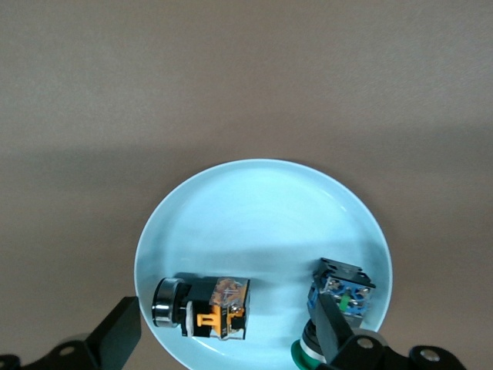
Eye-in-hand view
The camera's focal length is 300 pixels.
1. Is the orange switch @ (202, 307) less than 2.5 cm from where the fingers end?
no
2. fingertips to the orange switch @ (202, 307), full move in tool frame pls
left 2.1 cm, then down 2.3 cm, then forward 3.8 cm
